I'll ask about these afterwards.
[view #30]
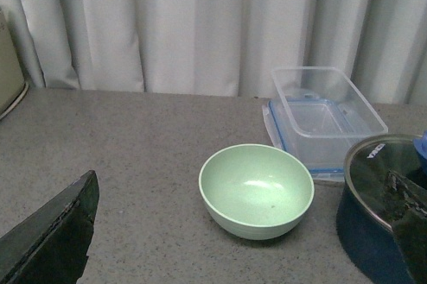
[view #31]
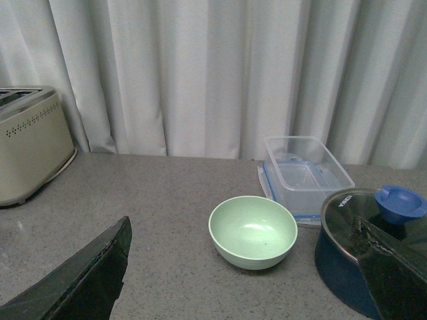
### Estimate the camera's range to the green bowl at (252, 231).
0.449 m

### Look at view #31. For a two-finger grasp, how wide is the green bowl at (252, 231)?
0.130 m

